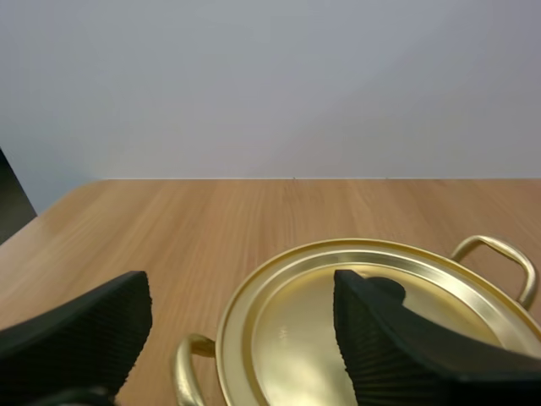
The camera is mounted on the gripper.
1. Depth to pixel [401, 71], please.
about 16.2 inches
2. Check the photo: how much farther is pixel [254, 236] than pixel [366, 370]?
about 11.5 inches
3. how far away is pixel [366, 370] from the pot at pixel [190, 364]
about 3.7 inches
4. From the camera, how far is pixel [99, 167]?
about 20.1 inches
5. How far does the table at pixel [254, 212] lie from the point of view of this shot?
about 16.6 inches
